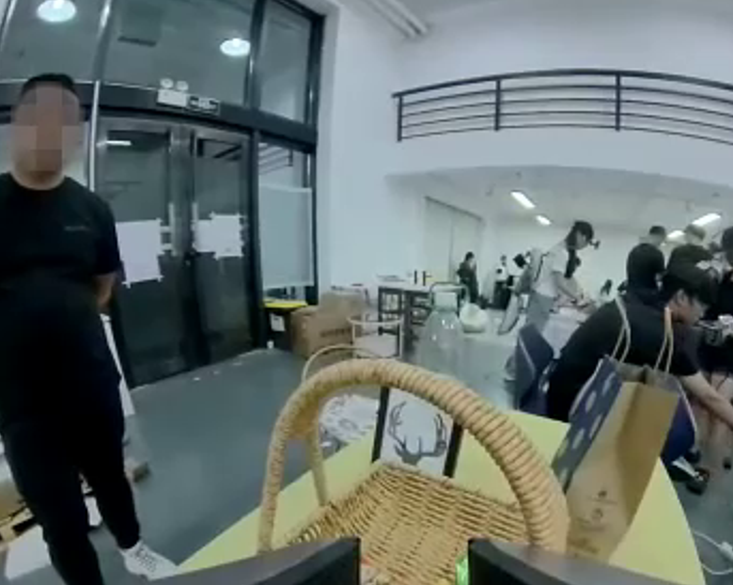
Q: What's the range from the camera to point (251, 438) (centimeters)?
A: About 196.2 centimeters.
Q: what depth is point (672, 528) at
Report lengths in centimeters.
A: About 29.4 centimeters.
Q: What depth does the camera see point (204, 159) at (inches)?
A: About 127.9 inches.
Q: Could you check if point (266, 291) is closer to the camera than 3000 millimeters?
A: No.
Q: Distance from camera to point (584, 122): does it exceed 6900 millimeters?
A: No.
